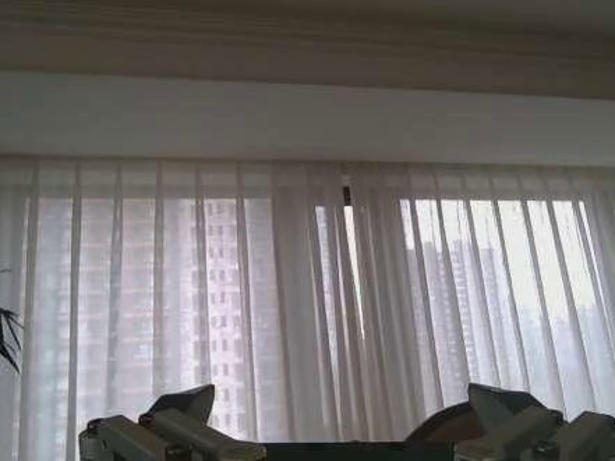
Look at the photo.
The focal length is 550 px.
**Question:** What's the distance to the surface at (184, 166) from the camera position?
A: 2.8 feet
B: 5.1 feet
C: 9.1 feet
**Answer:** C: 9.1 feet

**Question:** Could you estimate how far the surface at (417, 211) is from the camera?
A: 9.8 feet
B: 16.9 feet
**Answer:** A: 9.8 feet

**Question:** Depth reading at the surface at (188, 261)?
A: 31.3 feet
B: 59.5 feet
C: 8.6 feet
D: 16.4 feet
**Answer:** C: 8.6 feet

